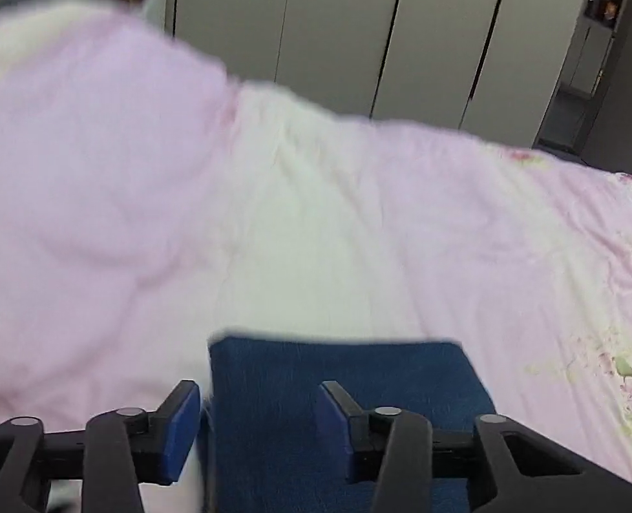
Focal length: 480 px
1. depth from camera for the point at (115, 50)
673 mm
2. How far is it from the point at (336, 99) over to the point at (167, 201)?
1513 mm
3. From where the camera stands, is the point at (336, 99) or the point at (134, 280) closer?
the point at (134, 280)
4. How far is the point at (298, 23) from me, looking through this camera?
1684 mm
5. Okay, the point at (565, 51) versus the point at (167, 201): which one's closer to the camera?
the point at (167, 201)
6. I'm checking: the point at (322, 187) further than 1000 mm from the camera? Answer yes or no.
no
